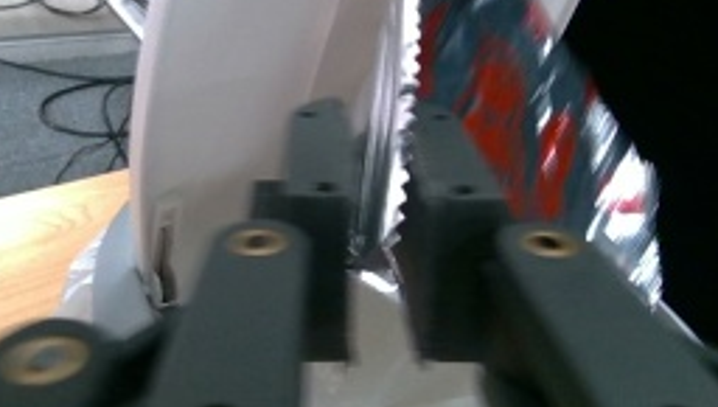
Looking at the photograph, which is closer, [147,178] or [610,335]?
[610,335]

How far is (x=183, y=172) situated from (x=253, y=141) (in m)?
0.018

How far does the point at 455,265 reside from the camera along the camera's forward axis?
8.6 cm

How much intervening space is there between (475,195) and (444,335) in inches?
0.82

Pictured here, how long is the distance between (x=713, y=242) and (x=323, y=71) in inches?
44.98

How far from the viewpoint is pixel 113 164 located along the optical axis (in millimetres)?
1446

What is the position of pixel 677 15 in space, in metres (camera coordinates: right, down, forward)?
(0.538, -0.319, 1.034)

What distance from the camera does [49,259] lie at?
446 mm

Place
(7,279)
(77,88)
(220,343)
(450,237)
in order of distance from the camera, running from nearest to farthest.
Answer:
(220,343), (450,237), (7,279), (77,88)

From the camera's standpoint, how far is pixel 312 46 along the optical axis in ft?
0.422

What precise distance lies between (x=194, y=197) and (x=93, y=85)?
167.8 cm

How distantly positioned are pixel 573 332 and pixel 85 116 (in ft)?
5.436

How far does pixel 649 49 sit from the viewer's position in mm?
1079

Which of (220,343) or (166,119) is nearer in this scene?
(220,343)

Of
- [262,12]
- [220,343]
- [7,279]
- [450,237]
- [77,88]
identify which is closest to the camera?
[220,343]

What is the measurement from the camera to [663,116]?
1094 millimetres

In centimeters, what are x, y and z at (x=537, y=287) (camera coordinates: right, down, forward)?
(2.0, 0.9, 6.9)

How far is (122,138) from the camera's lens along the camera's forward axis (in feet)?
4.981

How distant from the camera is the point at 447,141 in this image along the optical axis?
0.099 m

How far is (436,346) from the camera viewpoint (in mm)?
90

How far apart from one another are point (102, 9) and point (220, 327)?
2140mm

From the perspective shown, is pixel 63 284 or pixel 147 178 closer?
pixel 147 178

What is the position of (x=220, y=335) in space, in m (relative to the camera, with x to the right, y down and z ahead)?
(-0.014, 0.013, 0.061)
